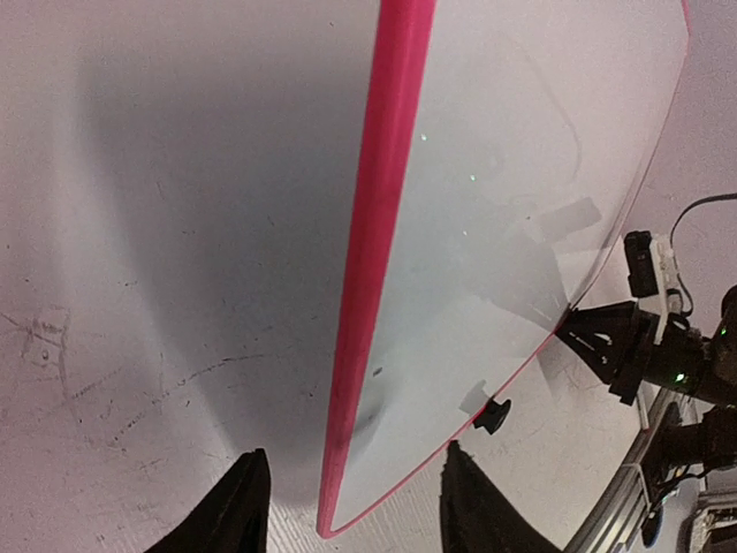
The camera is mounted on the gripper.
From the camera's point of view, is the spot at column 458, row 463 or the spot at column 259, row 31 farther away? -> The spot at column 259, row 31.
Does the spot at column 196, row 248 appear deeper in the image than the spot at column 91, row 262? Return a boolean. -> True
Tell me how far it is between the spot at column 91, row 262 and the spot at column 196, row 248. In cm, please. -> 6.5 centimetres.
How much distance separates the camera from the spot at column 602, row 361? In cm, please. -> 31.5 centimetres.
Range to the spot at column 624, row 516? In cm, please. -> 34.0 centimetres.
